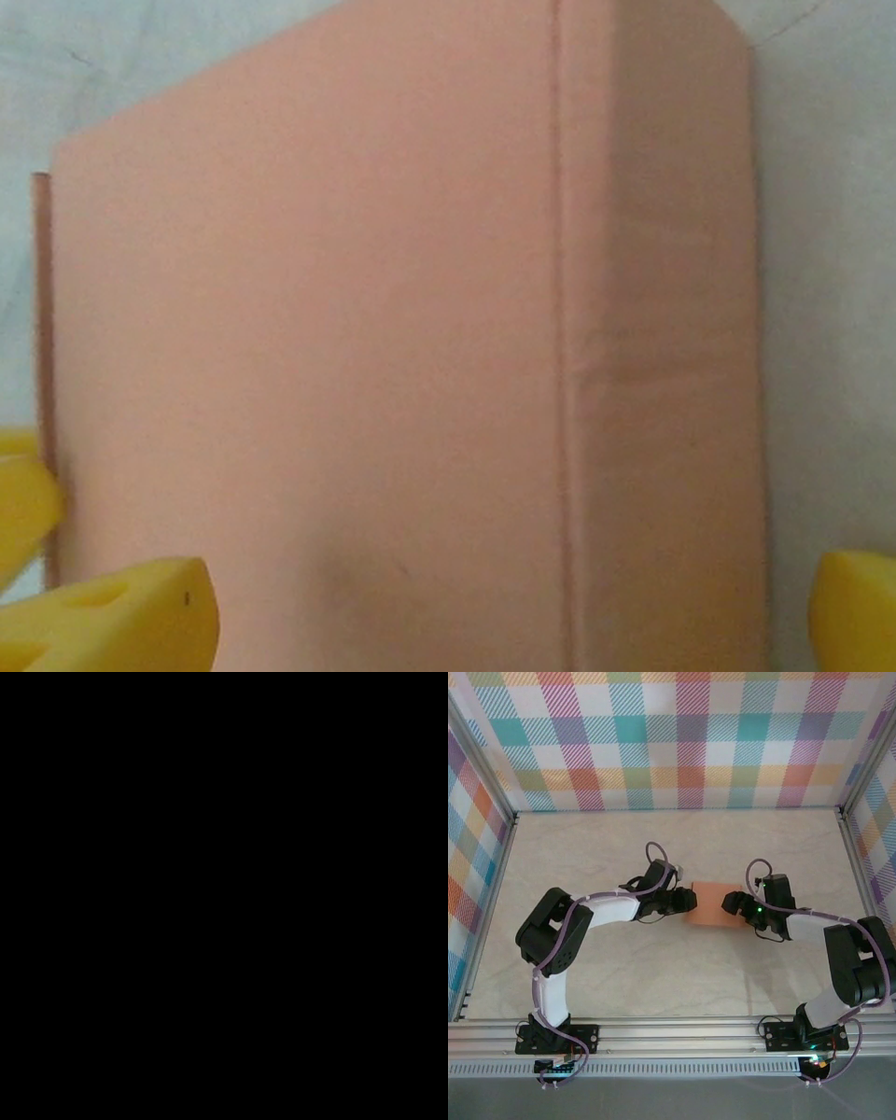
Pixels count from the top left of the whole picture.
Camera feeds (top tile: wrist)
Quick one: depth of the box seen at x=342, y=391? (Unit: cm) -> Maybe 9.9 cm.
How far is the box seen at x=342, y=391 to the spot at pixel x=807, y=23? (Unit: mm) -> Estimated: 80 mm.
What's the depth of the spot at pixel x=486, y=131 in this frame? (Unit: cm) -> Roughly 8.1 cm from the viewpoint.
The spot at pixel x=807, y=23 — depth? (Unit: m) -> I'd say 0.095 m.
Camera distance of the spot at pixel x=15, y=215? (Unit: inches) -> The camera is 12.1 in from the spot at pixel x=15, y=215.
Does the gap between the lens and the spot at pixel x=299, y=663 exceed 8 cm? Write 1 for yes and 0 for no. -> 1
